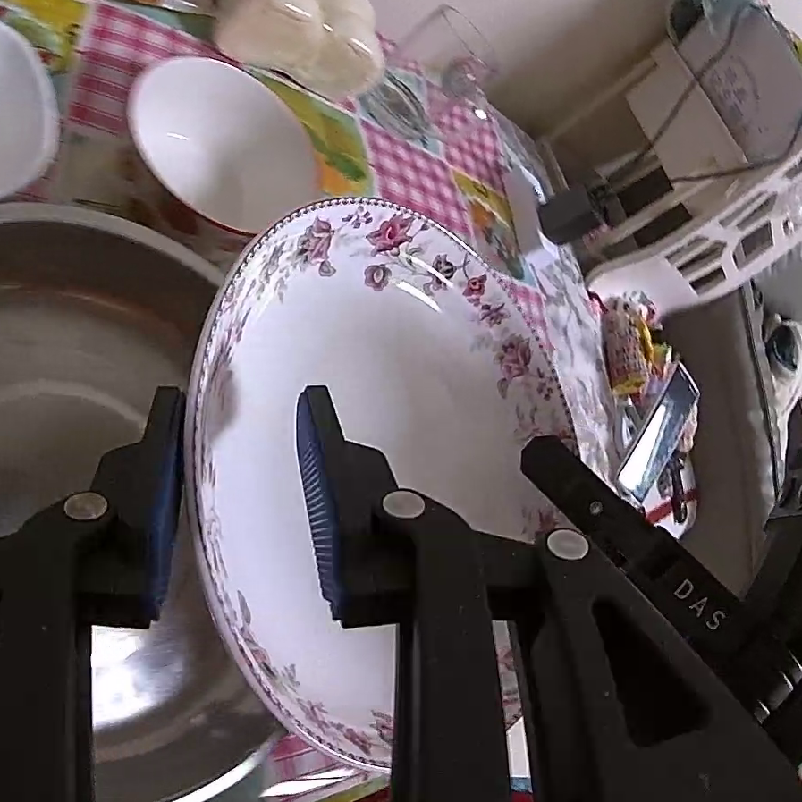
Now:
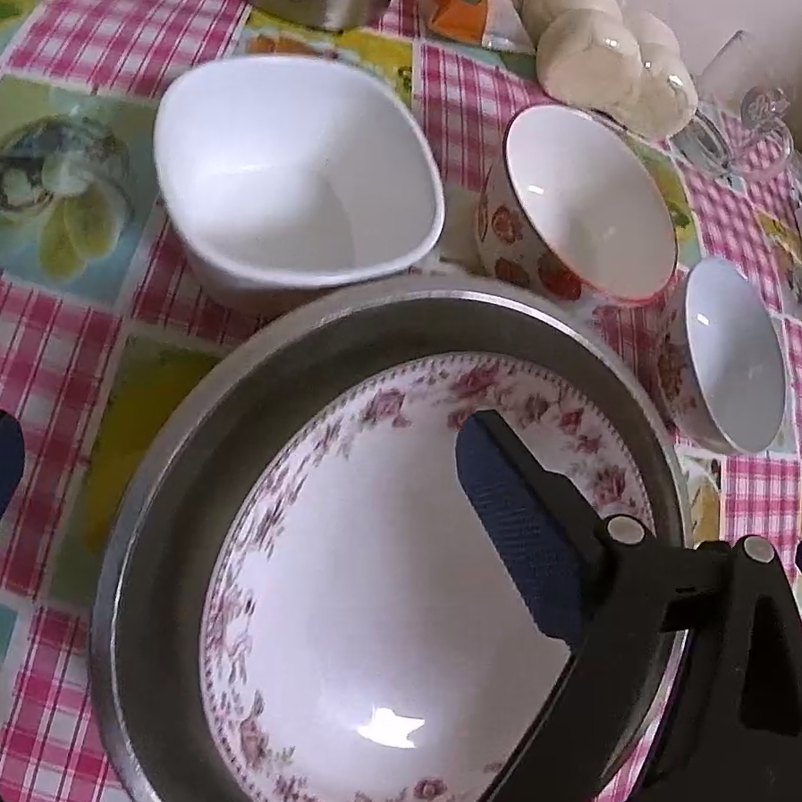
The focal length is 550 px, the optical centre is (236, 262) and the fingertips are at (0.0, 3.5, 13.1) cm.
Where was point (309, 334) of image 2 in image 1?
out of view
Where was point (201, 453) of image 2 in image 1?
out of view
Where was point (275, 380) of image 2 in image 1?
out of view
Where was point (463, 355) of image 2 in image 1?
[61, 276]
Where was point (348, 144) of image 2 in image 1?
out of view
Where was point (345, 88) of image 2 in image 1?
out of view
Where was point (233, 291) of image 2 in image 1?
out of view
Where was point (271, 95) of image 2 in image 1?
out of view
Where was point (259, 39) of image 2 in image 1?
out of view
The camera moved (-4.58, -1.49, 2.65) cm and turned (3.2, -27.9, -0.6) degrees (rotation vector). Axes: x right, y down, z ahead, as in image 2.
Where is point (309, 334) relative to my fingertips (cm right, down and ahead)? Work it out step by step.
Same point in image 1: out of view, so can't triangulate
Depth ~ 16.6 cm
Right of the camera = (x - centre x) * depth / focal length = (309 - 236) * 16.6 / 550 = 2.2 cm
Down from the camera = (y - centre y) * depth / focal length = (334 - 262) * 16.6 / 550 = 2.2 cm
Offset = (right, down, depth) - fingertips = (2.2, 2.2, 16.6) - (0.0, 3.5, 13.1) = (2.2, -1.3, 3.5) cm
Between the fingers? no
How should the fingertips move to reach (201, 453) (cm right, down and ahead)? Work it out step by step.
Same point in image 1: out of view, so can't triangulate
Depth ~ 14.4 cm
Right of the camera ~ -0.9 cm
Down from the camera ~ 5.2 cm
Offset = (right, down, depth) - fingertips = (-0.9, 5.2, 14.4) - (0.0, 3.5, 13.1) = (-0.9, 1.7, 1.3) cm
Between the fingers? no
